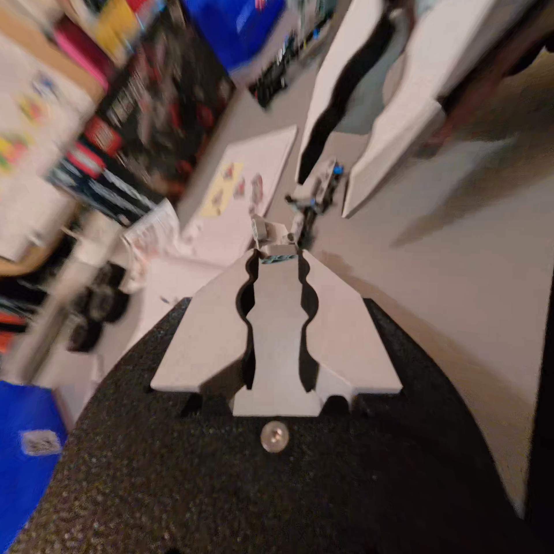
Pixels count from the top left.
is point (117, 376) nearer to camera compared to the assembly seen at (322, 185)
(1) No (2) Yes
(2)
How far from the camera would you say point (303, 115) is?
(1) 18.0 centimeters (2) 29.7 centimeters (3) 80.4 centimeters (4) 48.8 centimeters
(2)
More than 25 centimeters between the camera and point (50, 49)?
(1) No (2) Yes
(2)
